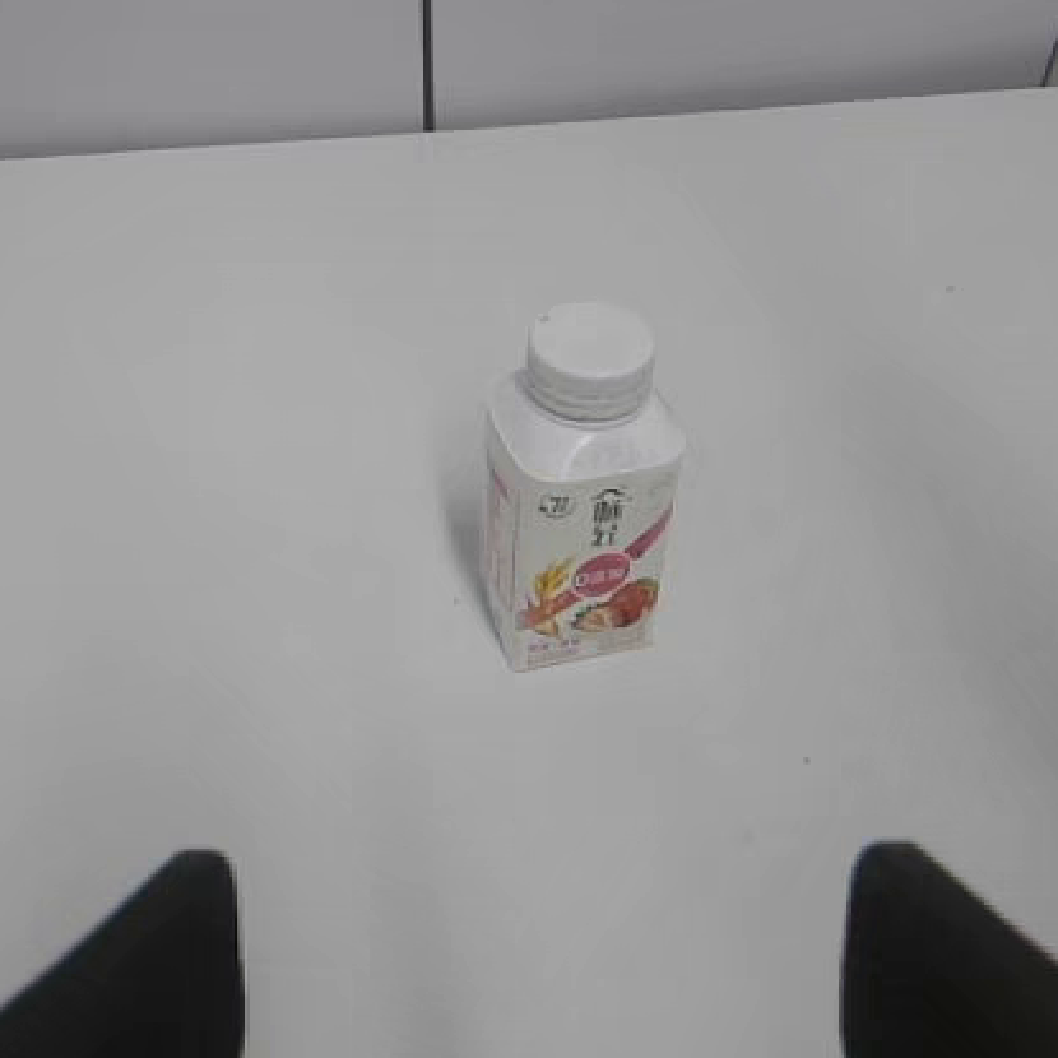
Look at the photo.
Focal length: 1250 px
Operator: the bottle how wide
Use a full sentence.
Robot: To grasp the bottle, the gripper must open about 0.057 metres.
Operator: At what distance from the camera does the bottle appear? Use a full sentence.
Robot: The bottle lies at roughly 0.363 metres from the camera.
